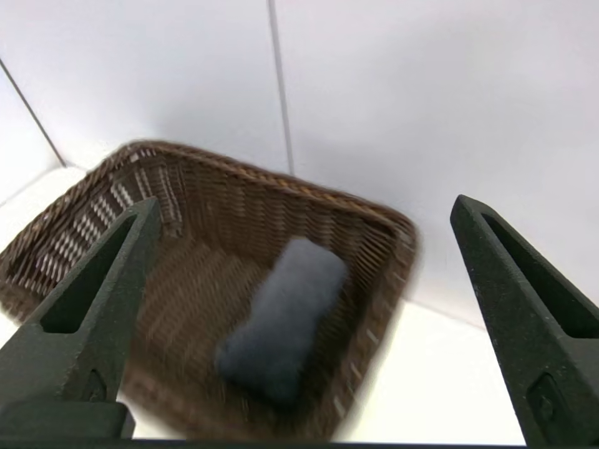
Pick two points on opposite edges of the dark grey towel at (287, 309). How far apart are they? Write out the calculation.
True size ~ 12.1 cm
Edge pixels: (249, 389), (318, 246)
Size in the image = sqrt((318 - 249)**2 + (389 - 246)**2) = 159 px
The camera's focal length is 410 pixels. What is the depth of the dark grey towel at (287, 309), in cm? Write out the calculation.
Distance = focal length * true size / size in the image = 410 * 12.1 / 159 = 31.2 cm
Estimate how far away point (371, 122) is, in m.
0.275
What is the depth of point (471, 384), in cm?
31.5
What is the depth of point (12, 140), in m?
0.527
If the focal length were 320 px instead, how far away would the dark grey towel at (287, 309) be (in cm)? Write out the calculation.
Distance = focal length * true size / size in the image = 320 * 12.1 / 159 = 24.4 cm
